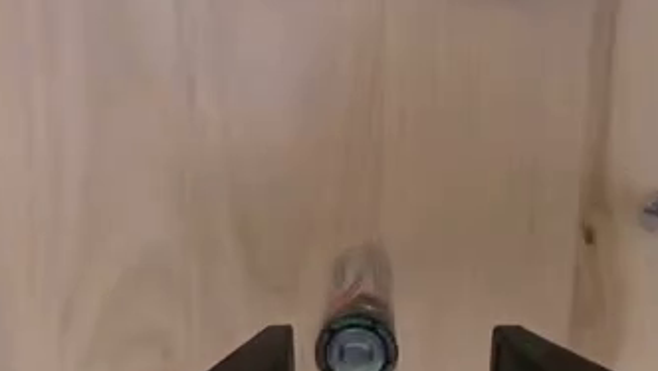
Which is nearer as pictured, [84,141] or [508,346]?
[508,346]

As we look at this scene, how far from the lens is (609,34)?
14.7 cm

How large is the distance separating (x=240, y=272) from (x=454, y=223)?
0.174 ft

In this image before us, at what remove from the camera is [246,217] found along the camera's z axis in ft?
0.506

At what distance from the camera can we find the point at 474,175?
0.497 ft

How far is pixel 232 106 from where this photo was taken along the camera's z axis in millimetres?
152

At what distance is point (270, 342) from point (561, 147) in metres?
0.089

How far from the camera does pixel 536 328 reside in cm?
15.5

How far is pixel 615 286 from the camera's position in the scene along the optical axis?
0.153m

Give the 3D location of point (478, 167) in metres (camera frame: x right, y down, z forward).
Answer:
(0.035, -0.004, 0.151)

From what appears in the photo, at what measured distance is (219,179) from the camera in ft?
0.504

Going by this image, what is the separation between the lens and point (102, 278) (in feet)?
0.515

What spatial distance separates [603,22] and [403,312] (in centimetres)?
8.1

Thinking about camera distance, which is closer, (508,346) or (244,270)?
(508,346)

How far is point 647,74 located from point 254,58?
89mm

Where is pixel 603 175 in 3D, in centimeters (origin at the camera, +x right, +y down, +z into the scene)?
(6.4, -0.2, 15.0)

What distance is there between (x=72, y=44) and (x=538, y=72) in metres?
0.107

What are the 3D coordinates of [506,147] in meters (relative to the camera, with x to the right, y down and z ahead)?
(0.041, -0.008, 0.150)

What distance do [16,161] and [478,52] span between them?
0.111 m

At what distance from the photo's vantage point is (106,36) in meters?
0.151
